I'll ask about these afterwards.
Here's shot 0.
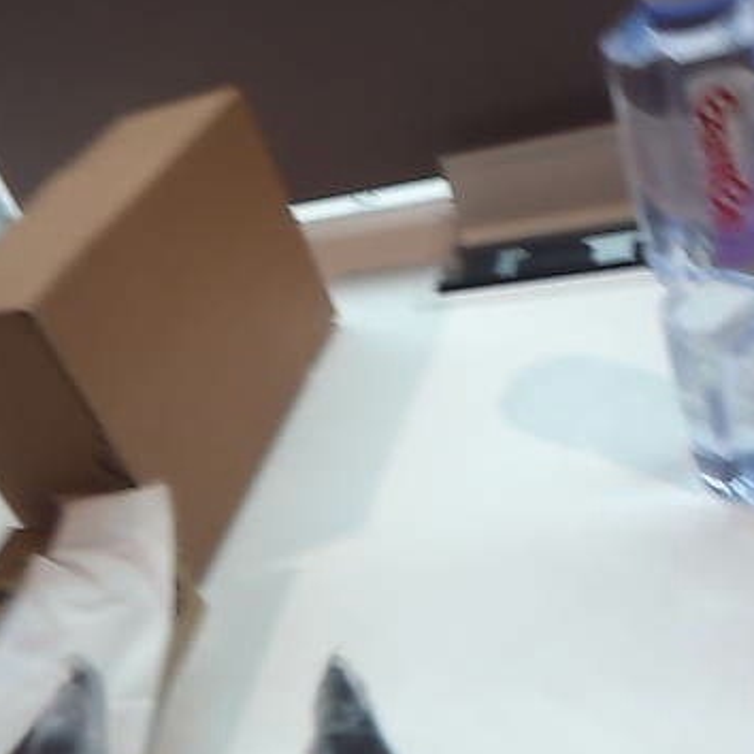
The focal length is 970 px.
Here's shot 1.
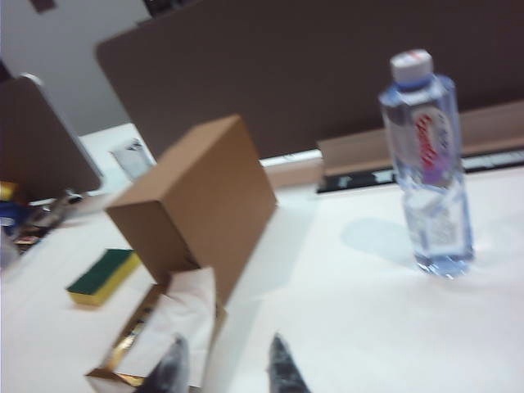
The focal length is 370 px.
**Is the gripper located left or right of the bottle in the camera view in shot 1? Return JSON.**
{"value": "left"}

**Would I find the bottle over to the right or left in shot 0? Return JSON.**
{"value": "right"}

